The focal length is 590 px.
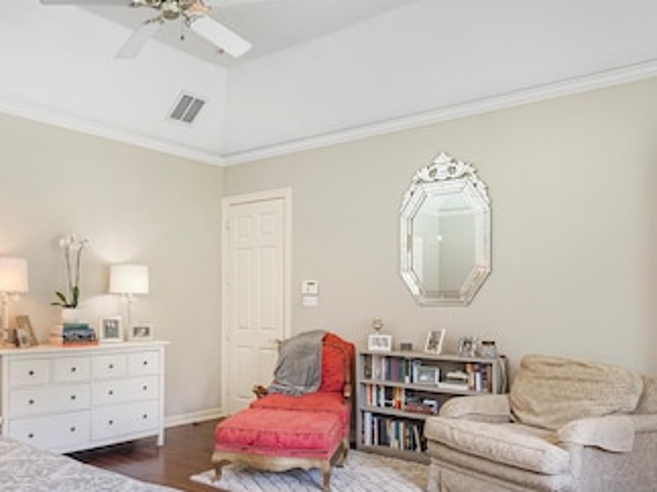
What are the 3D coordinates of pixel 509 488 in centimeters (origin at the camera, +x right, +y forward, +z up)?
(100, 346, -139)

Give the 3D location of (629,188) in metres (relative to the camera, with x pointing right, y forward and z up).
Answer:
(1.93, 4.34, 0.36)

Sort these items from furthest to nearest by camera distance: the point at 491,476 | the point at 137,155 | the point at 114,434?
the point at 137,155
the point at 114,434
the point at 491,476

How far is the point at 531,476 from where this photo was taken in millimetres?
3339

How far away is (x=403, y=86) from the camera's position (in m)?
5.17

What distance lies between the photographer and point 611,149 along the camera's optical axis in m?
4.45

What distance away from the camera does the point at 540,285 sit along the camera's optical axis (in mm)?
4612

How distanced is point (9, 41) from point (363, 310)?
3.60 metres

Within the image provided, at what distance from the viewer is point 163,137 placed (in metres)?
5.68

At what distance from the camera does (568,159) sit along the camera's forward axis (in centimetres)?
460

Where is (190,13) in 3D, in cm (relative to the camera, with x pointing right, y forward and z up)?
(-73, 306, 119)

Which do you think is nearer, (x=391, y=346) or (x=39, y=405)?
(x=39, y=405)

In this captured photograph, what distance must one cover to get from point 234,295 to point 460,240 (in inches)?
96.1

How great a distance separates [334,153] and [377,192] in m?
0.61

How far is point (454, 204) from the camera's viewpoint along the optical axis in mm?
5043

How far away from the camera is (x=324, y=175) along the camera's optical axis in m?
5.75

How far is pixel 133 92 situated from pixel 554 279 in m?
3.75

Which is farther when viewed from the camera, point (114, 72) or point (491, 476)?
point (114, 72)

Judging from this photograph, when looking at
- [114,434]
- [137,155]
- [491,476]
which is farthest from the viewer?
[137,155]

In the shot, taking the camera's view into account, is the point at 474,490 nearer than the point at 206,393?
Yes

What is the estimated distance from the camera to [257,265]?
6.09 metres

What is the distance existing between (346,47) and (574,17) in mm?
1699

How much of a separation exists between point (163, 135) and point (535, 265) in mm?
3485
